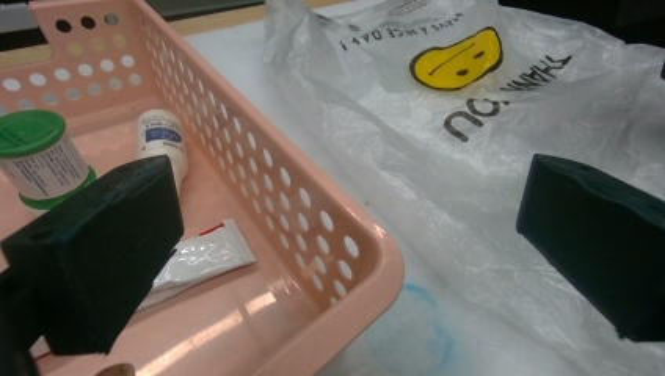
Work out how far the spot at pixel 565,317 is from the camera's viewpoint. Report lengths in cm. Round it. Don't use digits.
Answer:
nineteen centimetres
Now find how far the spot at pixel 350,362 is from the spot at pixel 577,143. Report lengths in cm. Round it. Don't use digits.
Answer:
twenty-eight centimetres
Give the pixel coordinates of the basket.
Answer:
314,227
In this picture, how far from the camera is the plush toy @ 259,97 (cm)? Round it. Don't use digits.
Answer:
no plush toy in view
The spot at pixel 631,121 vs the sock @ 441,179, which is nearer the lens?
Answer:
not in frame
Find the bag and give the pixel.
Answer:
471,118
